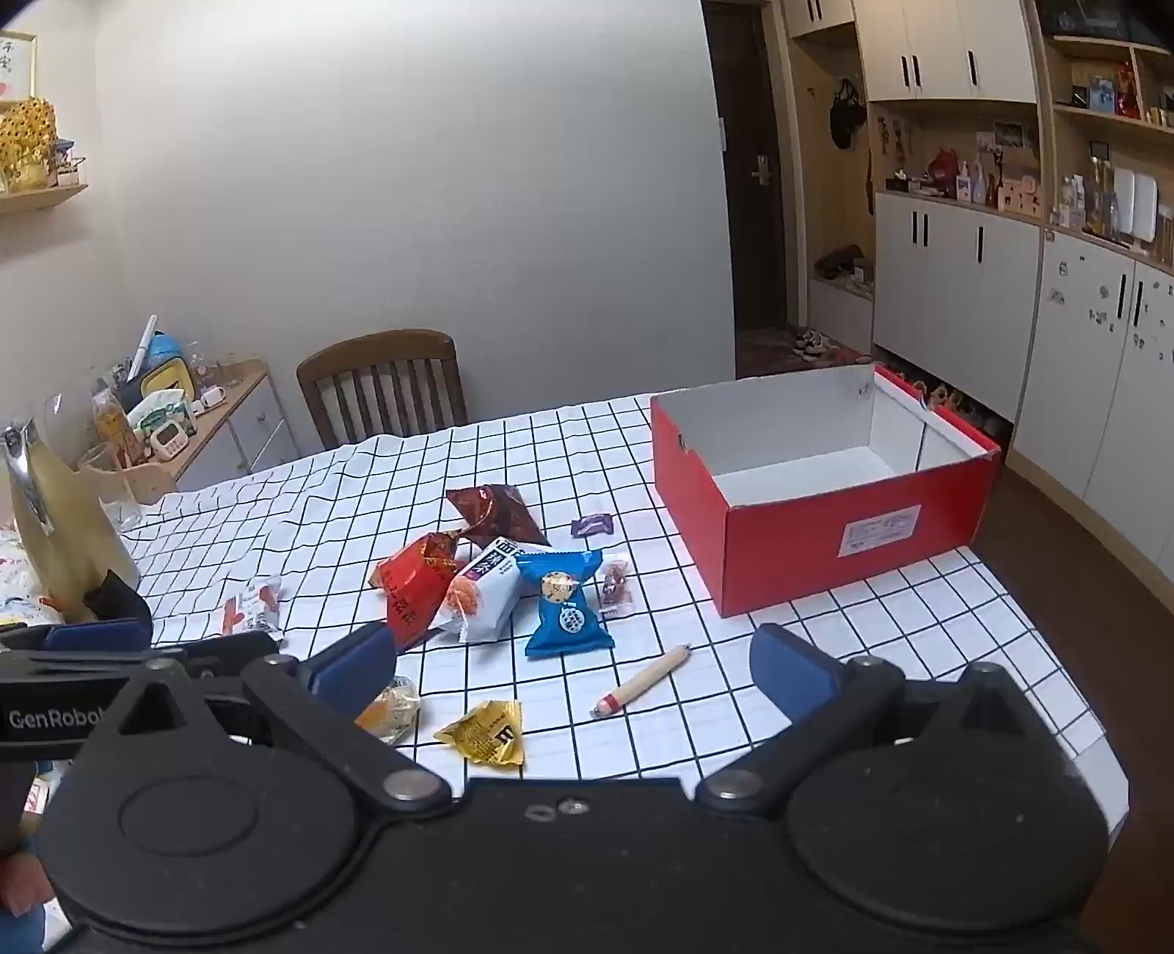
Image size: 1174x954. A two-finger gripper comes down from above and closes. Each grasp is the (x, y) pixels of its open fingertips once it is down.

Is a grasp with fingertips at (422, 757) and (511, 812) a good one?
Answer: No

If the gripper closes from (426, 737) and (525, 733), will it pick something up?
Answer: Yes

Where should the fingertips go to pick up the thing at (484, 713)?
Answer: [[458, 770], [522, 715]]

